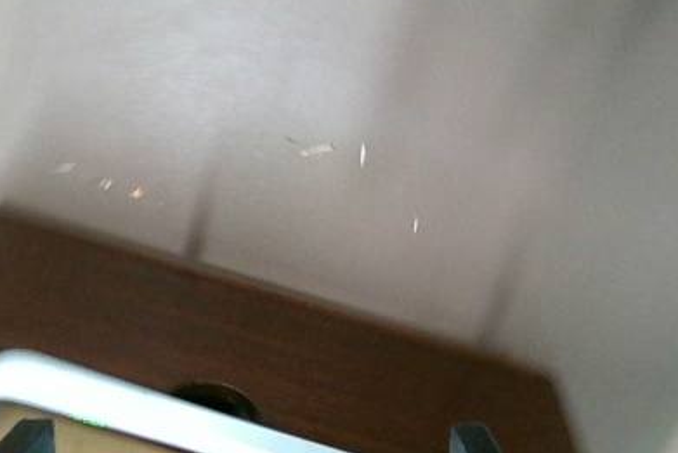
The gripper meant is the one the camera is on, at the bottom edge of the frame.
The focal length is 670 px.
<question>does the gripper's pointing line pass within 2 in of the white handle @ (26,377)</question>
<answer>no</answer>
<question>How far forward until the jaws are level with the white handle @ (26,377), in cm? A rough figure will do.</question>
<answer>6</answer>
